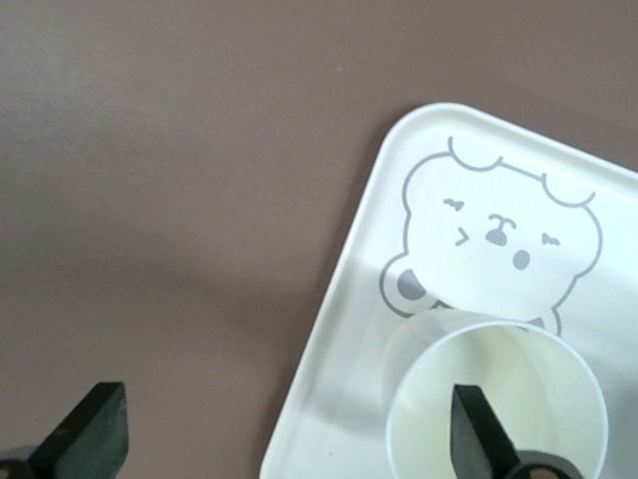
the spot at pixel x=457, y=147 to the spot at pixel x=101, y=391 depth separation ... 118 mm
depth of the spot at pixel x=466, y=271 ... 268 mm
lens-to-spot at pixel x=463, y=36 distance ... 266 mm
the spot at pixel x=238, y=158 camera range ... 267 mm
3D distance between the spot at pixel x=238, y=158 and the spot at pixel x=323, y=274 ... 70 mm
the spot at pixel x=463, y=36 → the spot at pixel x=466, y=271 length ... 116 mm
